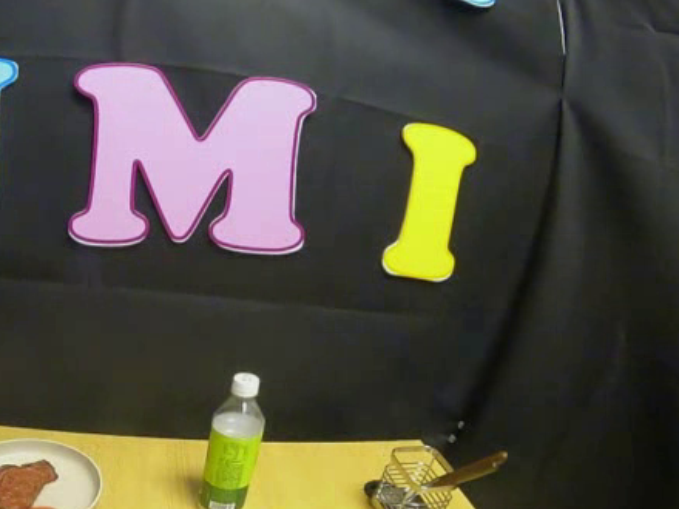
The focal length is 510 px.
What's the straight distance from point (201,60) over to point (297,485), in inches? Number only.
27.8
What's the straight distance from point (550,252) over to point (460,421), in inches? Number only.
16.7
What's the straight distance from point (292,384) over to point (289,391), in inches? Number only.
0.5
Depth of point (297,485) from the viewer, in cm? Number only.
63.4
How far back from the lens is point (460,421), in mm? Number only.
986
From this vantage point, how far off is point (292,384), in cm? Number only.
81.2
